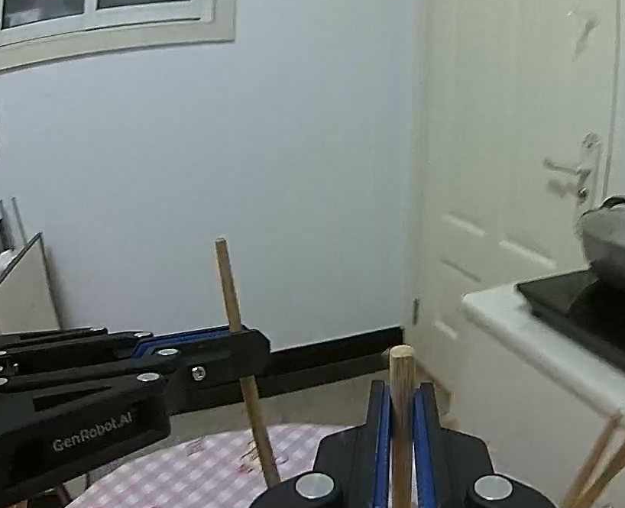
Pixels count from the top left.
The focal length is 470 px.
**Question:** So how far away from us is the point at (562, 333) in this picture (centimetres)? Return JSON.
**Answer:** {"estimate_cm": 57.9}

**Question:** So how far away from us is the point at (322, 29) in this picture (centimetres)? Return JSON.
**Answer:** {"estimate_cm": 153.5}

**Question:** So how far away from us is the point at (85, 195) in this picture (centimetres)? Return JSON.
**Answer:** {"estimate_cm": 148.8}

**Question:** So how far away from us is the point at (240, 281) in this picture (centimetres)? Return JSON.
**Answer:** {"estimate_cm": 173.0}

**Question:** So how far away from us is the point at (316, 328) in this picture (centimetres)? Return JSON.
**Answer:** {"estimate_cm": 188.1}

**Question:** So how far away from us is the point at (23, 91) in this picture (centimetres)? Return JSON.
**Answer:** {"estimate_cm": 132.8}

